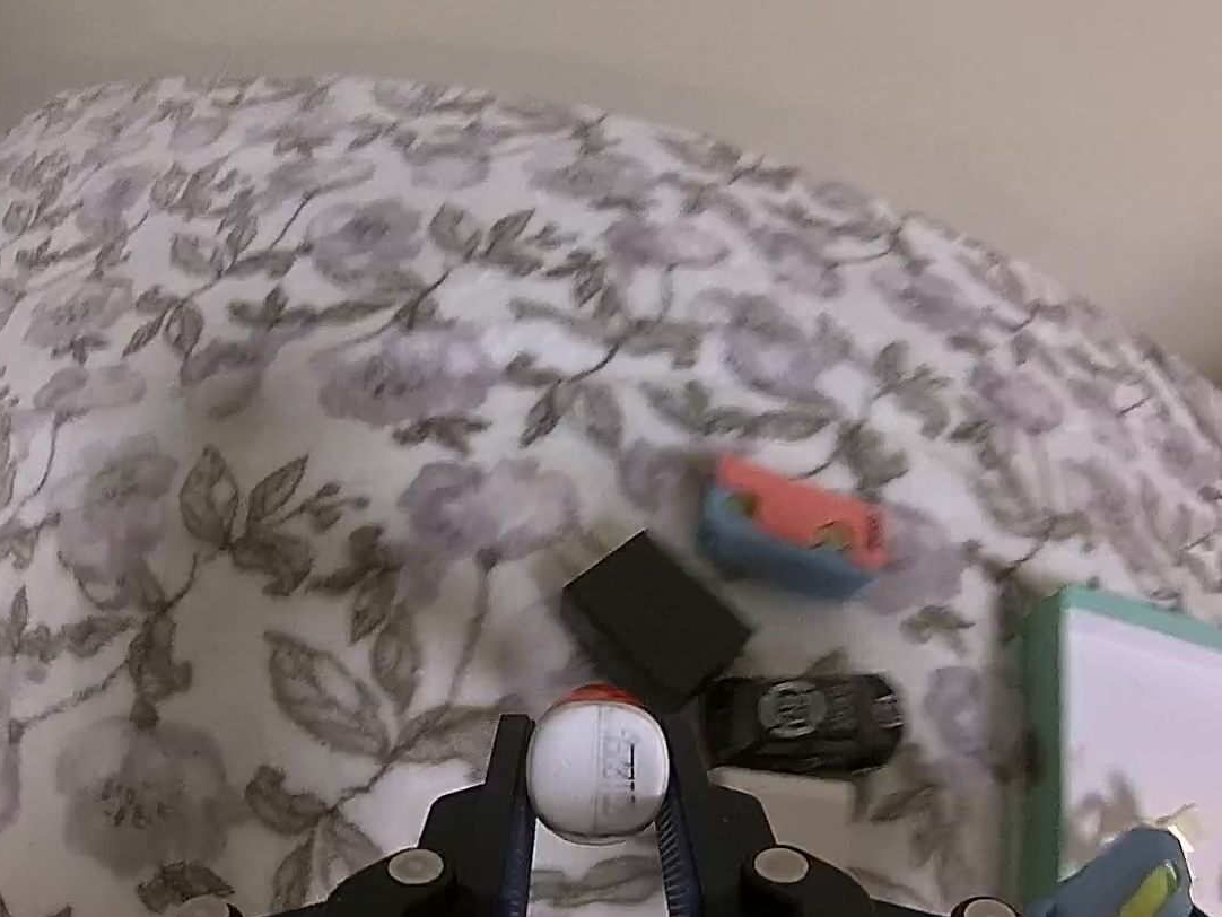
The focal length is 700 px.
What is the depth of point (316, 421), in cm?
26.6
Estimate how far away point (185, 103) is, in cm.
40.4
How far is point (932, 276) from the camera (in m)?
0.367
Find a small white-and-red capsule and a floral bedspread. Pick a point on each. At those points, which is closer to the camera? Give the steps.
Small white-and-red capsule: at (599, 766), depth: about 9.9 cm
Floral bedspread: at (139, 483), depth: about 24.4 cm
Compare the depths: 9.9 < 24.4
Closer: small white-and-red capsule
